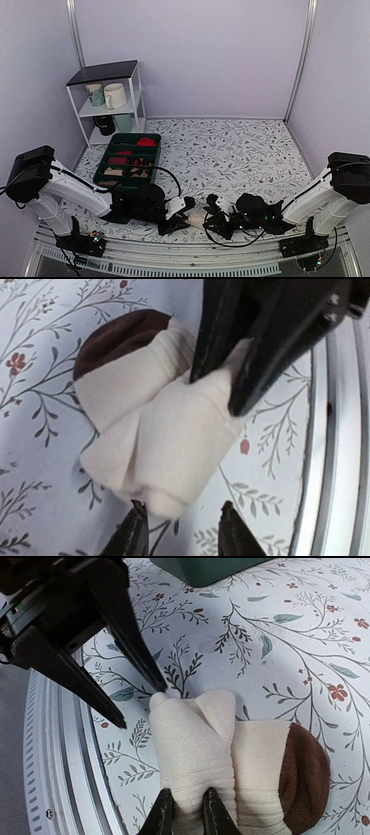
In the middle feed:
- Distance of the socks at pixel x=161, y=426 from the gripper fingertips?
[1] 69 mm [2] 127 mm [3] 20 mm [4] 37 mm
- [4] 37 mm
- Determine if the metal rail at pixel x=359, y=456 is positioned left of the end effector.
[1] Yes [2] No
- [2] No
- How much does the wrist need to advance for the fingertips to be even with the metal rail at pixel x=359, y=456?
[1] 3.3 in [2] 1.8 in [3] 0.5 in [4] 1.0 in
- [2] 1.8 in
